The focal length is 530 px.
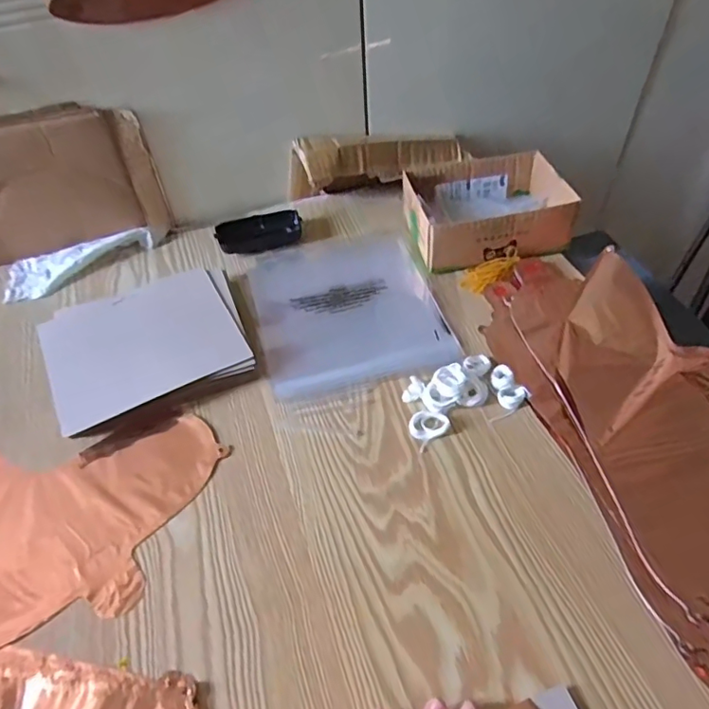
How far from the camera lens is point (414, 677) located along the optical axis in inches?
15.00

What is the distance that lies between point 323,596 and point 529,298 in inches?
15.12

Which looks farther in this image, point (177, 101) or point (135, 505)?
point (177, 101)

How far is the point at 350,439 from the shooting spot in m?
0.512

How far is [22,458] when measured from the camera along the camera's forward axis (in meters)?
0.519

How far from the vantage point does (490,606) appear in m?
0.409

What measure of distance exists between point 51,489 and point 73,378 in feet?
0.374

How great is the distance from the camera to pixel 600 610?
1.323ft

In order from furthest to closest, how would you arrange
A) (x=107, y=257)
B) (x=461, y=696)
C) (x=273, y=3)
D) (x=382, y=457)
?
(x=107, y=257), (x=273, y=3), (x=382, y=457), (x=461, y=696)

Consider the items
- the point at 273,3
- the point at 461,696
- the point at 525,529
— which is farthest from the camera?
the point at 273,3

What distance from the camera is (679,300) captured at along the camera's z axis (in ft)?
4.063

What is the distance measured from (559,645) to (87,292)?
63.2 cm

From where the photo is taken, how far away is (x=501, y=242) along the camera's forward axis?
0.633 m

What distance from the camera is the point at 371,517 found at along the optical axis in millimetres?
461

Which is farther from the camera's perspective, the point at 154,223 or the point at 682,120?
the point at 682,120

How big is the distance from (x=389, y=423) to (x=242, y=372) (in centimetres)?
16.5

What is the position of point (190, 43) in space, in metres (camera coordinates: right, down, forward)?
(-0.195, -0.369, 0.633)

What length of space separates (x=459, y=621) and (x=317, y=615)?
0.108 m

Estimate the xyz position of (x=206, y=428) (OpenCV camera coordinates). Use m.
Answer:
(-0.147, 0.074, 0.530)

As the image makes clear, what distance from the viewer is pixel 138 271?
0.696 metres

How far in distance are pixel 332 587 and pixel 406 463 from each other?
125 millimetres

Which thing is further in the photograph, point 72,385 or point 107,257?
point 107,257

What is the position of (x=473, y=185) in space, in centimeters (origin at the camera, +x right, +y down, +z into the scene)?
(15.8, -22.4, 70.8)
